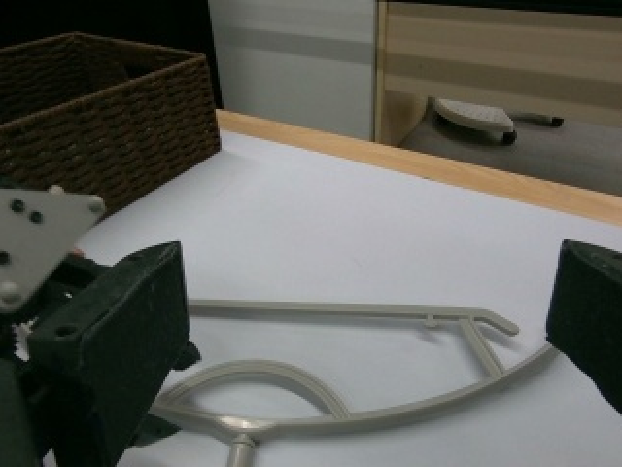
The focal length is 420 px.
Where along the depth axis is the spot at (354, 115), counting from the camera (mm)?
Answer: 1651 mm
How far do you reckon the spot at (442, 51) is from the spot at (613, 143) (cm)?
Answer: 99.8 cm
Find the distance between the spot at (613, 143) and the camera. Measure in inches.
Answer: 69.9 in
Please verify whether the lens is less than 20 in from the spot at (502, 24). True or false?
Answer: False
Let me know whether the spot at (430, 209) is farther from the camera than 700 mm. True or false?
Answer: False
